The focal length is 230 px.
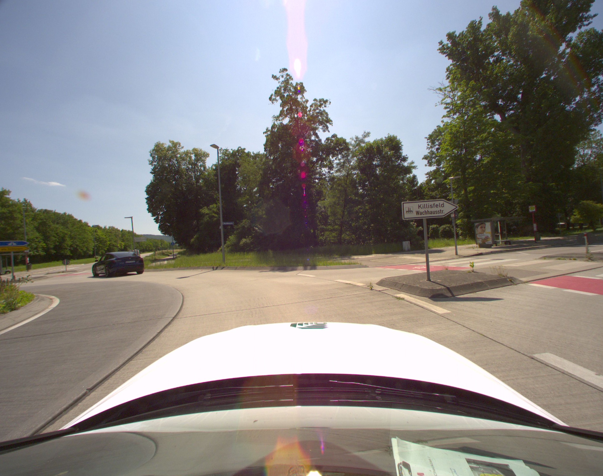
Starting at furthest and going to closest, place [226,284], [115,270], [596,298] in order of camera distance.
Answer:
[115,270]
[226,284]
[596,298]

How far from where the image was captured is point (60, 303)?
634 centimetres

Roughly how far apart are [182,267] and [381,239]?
802 inches

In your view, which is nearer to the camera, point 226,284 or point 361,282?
point 361,282

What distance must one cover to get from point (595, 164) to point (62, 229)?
136 m

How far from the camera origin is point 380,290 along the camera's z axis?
6.27m

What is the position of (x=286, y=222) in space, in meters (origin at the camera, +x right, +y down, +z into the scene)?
(-2.20, -1.65, 25.66)

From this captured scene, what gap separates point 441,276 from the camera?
6.98 m

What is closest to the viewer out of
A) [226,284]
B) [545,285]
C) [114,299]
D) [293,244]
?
[545,285]

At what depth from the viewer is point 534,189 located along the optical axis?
25383 mm

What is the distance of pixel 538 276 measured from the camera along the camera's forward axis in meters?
6.83

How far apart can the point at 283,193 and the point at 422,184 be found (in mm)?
32726

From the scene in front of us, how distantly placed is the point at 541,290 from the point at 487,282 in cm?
104

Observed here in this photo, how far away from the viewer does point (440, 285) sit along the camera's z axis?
5.77 metres

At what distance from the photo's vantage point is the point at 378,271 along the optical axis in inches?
407

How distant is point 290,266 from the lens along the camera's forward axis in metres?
12.9

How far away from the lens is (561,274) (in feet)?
23.3

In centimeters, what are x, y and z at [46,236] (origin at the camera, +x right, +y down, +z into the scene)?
(-6428, -8, 5592)

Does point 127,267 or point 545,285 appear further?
point 127,267

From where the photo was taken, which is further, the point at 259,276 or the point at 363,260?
the point at 363,260

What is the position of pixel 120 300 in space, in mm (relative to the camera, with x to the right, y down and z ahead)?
(-5276, 1792, 6420)

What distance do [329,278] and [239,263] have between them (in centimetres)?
821

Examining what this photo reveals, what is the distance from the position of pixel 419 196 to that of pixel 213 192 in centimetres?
4350
